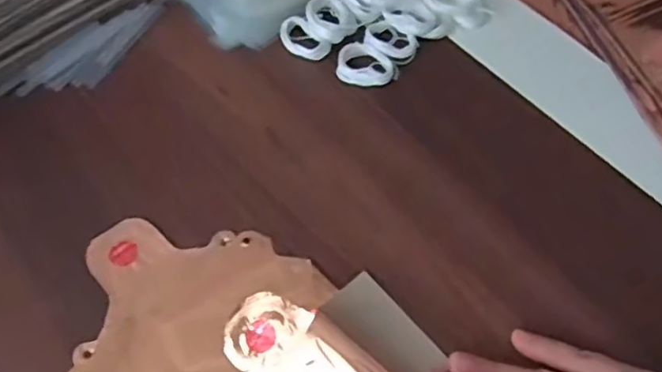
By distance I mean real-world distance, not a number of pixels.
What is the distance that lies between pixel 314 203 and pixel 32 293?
15.9 centimetres

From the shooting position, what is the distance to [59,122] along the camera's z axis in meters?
0.407

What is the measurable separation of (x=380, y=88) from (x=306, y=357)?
0.584ft

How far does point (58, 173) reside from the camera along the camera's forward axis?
1.265 feet

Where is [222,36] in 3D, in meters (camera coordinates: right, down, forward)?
(-0.073, -0.100, 0.429)

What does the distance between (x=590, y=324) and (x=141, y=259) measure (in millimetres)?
239

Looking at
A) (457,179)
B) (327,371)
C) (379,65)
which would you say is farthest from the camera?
(379,65)

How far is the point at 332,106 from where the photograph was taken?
0.396m

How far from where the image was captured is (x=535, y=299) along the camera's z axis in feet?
1.063

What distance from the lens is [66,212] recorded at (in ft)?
1.208

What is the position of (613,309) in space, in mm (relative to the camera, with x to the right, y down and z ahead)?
(144, 63, 317)

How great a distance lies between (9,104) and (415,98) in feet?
0.851

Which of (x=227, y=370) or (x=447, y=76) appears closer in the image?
(x=227, y=370)

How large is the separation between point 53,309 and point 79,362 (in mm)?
36

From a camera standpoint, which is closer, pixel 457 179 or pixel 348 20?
pixel 457 179

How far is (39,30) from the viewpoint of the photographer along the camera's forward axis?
1.395 ft

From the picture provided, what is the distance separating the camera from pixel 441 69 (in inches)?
15.88

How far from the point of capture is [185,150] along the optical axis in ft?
1.278

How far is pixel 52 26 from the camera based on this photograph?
0.429 meters

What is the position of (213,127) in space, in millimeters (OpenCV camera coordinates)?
(-73, -36, 397)

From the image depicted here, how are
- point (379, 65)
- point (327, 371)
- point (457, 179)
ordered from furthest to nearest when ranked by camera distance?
point (379, 65) → point (457, 179) → point (327, 371)

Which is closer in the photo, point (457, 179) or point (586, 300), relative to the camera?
point (586, 300)

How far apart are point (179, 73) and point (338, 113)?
112 millimetres
